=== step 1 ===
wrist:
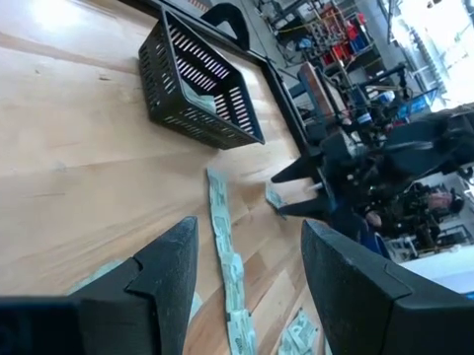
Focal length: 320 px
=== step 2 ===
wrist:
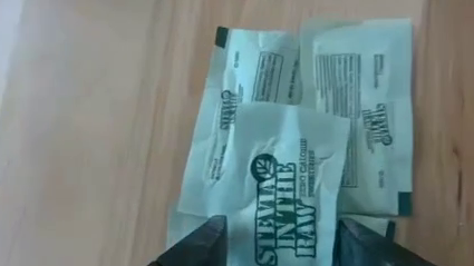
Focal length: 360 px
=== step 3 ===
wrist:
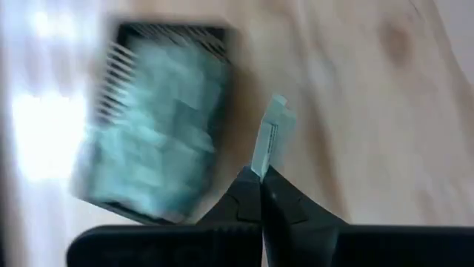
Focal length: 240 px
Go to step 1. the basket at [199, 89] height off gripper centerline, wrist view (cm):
up 2.5
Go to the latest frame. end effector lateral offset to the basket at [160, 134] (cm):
left 6.5
